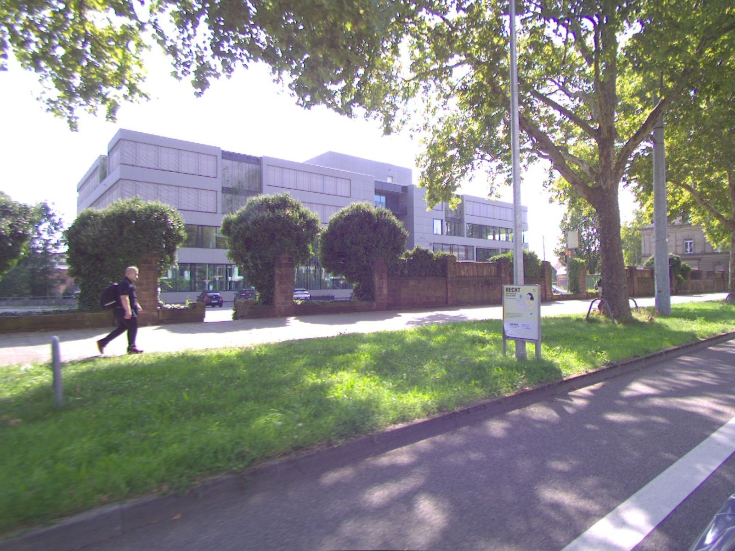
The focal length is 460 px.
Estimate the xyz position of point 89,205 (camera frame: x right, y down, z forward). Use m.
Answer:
(-8.24, -2.01, 13.71)

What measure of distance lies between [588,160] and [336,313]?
10412mm

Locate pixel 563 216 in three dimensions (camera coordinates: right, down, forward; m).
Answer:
(26.59, -7.64, 60.95)

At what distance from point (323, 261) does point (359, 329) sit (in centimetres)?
815

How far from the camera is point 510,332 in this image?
752cm

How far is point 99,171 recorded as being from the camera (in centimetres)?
5303

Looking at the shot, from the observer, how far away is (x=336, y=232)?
20.0m

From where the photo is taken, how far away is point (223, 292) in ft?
168

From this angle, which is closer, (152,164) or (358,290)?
(358,290)

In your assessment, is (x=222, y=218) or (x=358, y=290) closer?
(x=222, y=218)

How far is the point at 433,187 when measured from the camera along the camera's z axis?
22.8 meters

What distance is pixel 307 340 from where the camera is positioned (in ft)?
31.2

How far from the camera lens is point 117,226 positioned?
13.5 metres

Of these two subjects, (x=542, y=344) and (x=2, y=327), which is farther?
(x=2, y=327)

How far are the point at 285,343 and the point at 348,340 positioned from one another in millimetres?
1300

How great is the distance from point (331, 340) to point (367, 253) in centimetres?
1023

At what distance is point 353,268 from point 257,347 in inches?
439

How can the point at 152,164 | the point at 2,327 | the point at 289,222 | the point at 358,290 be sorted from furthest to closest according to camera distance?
the point at 152,164 → the point at 358,290 → the point at 289,222 → the point at 2,327

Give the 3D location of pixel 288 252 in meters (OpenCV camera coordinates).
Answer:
(-2.92, -0.82, 16.84)

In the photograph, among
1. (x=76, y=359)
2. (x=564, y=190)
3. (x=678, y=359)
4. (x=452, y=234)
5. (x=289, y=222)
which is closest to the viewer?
(x=76, y=359)

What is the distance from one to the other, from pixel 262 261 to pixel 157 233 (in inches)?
153

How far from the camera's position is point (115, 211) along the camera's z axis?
1335 centimetres

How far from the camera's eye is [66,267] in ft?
46.2
